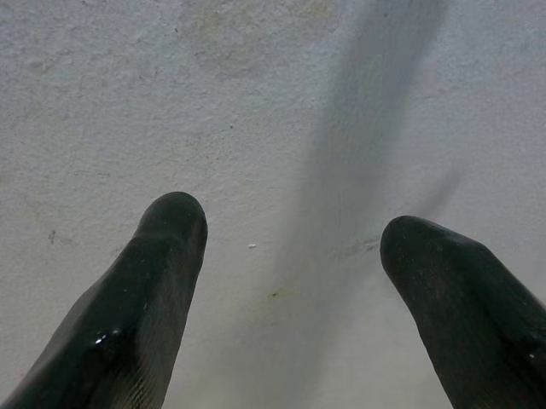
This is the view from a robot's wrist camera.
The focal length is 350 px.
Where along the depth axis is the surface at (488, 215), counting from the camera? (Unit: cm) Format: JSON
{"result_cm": 24.9}
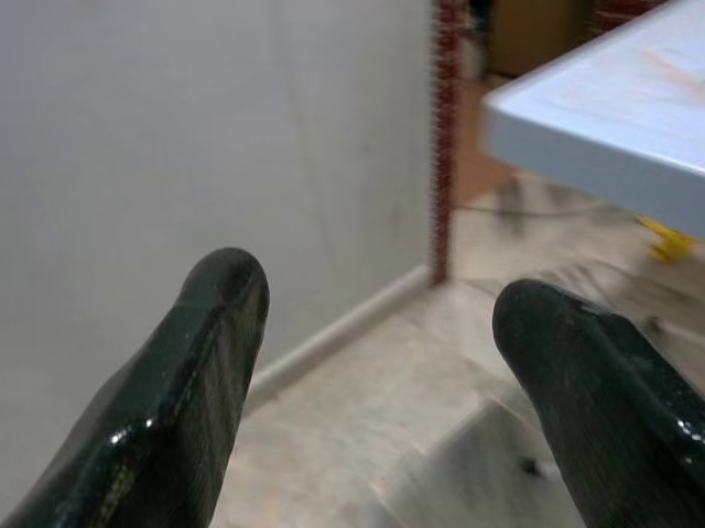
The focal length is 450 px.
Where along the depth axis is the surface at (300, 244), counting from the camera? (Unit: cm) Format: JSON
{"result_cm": 87.4}
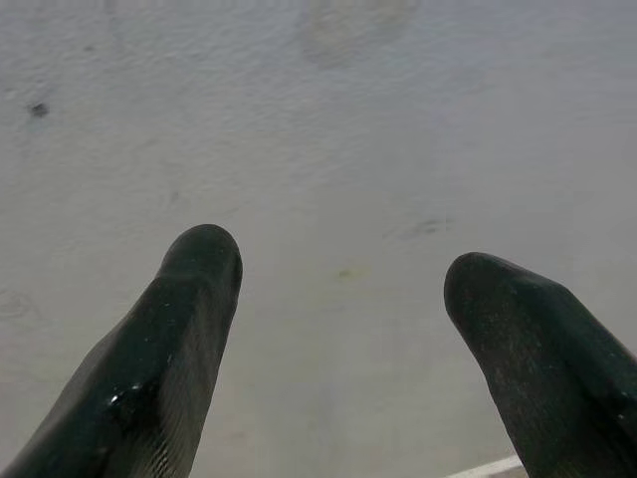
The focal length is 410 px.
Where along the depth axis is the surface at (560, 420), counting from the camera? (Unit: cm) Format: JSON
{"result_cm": 6.3}
